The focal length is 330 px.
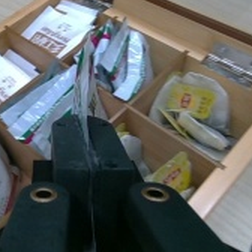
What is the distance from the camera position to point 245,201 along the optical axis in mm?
279

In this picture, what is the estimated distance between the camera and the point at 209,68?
258mm

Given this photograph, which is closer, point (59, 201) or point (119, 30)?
point (59, 201)

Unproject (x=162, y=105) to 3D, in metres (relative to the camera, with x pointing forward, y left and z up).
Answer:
(0.267, -0.027, 0.016)

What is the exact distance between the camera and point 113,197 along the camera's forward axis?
0.261 ft

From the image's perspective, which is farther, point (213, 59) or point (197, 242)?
point (213, 59)

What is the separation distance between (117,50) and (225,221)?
152 millimetres

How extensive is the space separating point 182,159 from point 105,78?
0.08 m

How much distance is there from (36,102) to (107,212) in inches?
6.00

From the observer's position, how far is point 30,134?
0.688ft

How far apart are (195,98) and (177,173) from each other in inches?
3.01

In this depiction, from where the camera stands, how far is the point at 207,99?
0.859ft

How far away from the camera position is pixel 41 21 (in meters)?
0.30

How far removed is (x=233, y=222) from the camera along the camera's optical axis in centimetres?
26.8

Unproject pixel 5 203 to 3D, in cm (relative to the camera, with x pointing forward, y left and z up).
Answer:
(22.4, 8.6, -5.6)

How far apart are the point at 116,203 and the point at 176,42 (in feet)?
0.70

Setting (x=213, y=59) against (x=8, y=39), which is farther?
(x=8, y=39)

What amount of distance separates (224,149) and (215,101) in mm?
37

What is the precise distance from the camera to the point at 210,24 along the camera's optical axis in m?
0.26

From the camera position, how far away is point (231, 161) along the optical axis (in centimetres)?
21.2

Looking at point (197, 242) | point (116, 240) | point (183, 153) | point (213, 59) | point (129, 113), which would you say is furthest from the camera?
point (213, 59)

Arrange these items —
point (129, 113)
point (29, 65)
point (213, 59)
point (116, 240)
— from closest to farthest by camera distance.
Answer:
1. point (116, 240)
2. point (129, 113)
3. point (213, 59)
4. point (29, 65)

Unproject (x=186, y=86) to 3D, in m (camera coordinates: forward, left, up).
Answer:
(0.261, -0.044, 0.030)
